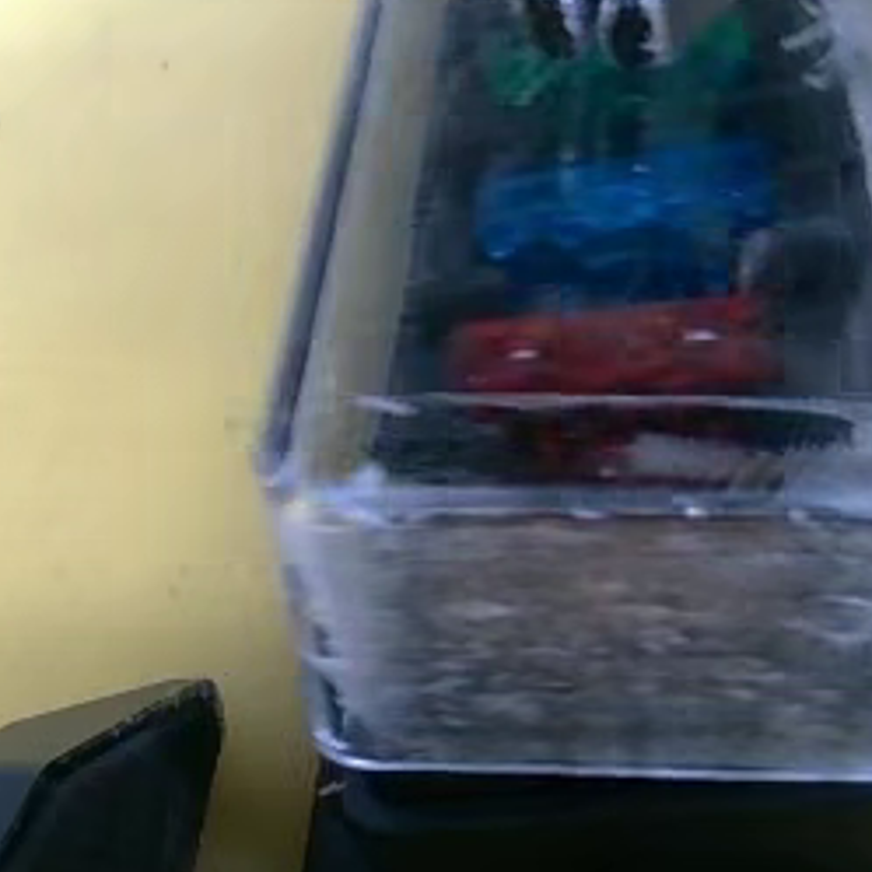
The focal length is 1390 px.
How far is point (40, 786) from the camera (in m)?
0.075
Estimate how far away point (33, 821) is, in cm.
7.3
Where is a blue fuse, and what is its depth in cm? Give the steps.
Position in the image: (649, 225)
Endpoints: (479, 244), (775, 211)
Size in pixels = √((775 - 479)² + (244 - 211)²) = 298 px
Real size ≈ 2.0 cm
Depth = focal length · real size / size in pixels = 1390 · 2.0 / 298 = 9.3 cm
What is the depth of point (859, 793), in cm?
8.2
